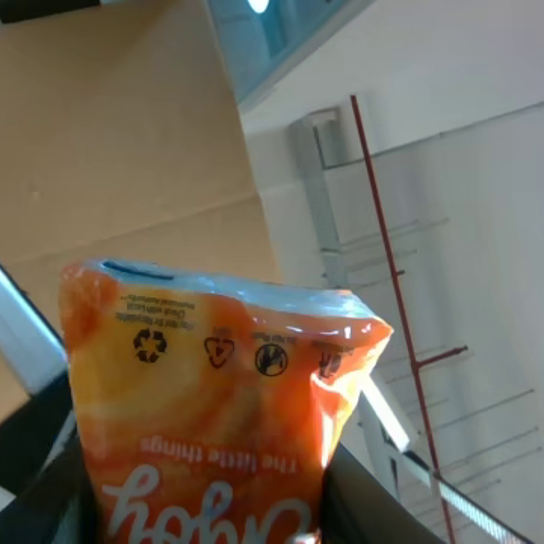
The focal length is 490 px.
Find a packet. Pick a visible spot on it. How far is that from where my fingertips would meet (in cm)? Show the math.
Where the fingertips would meet: pixel (194, 444), depth ≈ 9.5 cm
Packet: pixel (222, 361), depth ≈ 7.3 cm
Forward = object depth − fingertip depth = 7.3 − 9.5 = -2.2 cm
Right of the fingertips ≈ 0.4 cm
Down from the fingertips ≈ -2.0 cm
Distance = √(forward² + right² + down²) = √((-2.2)² + 0.4² + (-2.0)²) = 3.0 cm
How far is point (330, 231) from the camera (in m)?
2.15
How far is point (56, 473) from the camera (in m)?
0.07
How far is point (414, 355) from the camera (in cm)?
212.3
